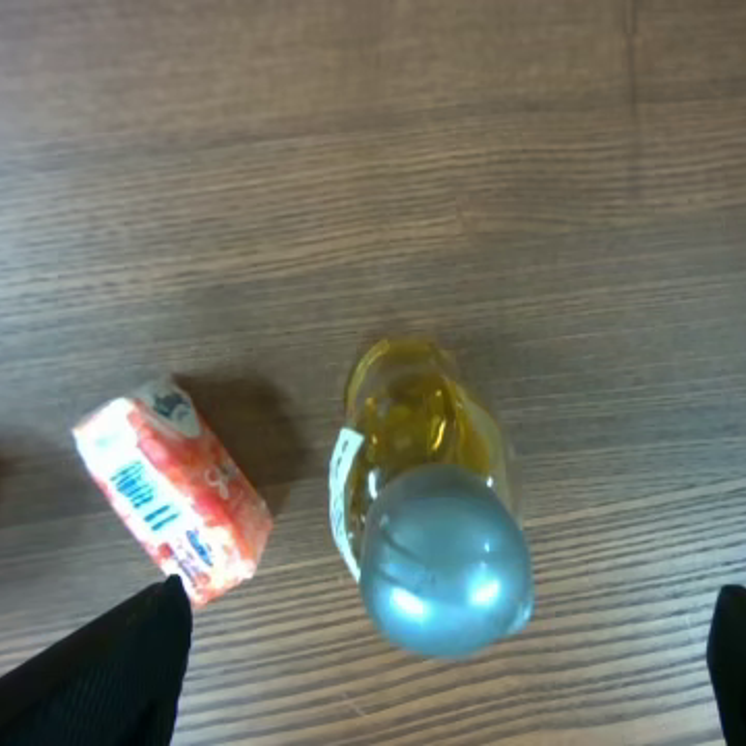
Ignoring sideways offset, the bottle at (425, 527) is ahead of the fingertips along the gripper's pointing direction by 0.9 inches.
